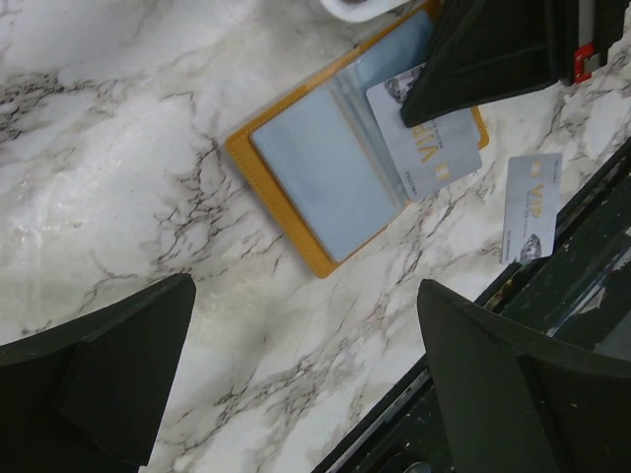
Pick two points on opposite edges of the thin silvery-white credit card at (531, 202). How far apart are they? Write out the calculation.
Actual span ≈ 8.5 cm
Opposite edges: (528, 260), (535, 156)
Span in the image = √((535 − 528)² + (260 − 156)²) = 104 px
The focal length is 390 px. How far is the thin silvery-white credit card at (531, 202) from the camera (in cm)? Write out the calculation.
Depth = focal length × actual span ÷ span in the image = 390 × 8.5 ÷ 104 = 31.9 cm
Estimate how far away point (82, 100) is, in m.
0.193
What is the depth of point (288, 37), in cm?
21.7
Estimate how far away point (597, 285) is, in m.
0.355
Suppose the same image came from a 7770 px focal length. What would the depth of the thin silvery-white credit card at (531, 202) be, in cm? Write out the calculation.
Depth = focal length × actual span ÷ span in the image = 7770 × 8.5 ÷ 104 = 635.0 cm
